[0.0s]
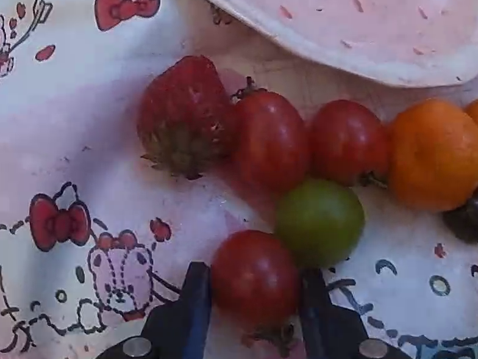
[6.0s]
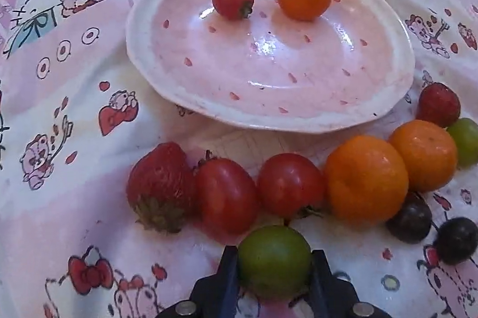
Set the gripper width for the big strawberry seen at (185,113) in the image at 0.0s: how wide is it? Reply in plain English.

Around 3.3 cm, I'd say.

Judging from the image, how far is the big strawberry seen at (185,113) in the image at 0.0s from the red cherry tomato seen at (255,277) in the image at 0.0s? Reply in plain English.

approx 5.3 cm

